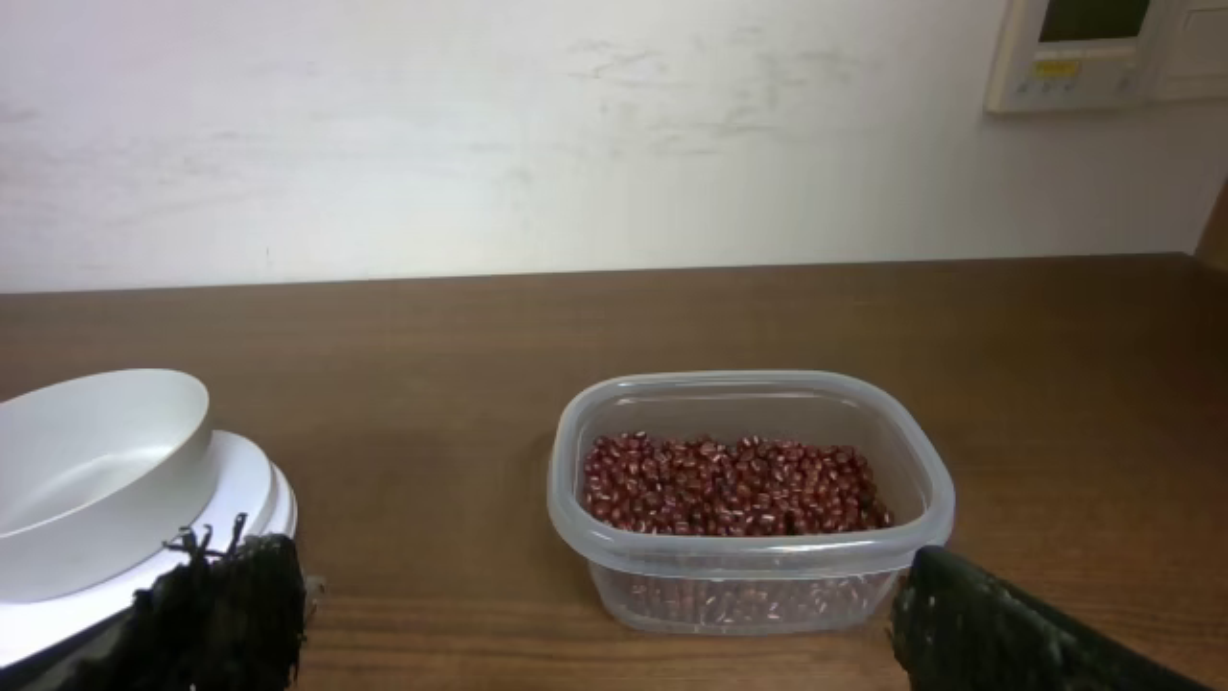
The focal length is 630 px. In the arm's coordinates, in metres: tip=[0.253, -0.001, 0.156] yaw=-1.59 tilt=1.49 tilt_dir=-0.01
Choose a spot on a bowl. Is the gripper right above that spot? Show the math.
Bowl: at (118, 498)
Spot straight below the gripper: below the image
Offset right in the image: about -0.202 m
Offset up in the image: about 0.116 m
Image right, in the arm's axes = (cos(yaw), sin(yaw)) = (cos(-1.59), sin(-1.59)) = (-0.019, -1.000)
Image up, in the arm's axes = (-sin(yaw), cos(yaw)) = (1.000, -0.019)
Move = offset right * image right + offset up * image up = -0.202 * (-0.019, -1.000) + 0.116 * (1.000, -0.019) = (0.120, 0.200) m
Target = tip + move = (0.253, -0.001) + (0.120, 0.200) = (0.373, 0.199) m
Length of the move = sqrt(0.120^2 + 0.200^2) = 0.233 m
Lined up (within 0.02 m)? 0.233 >= 0.02, so no
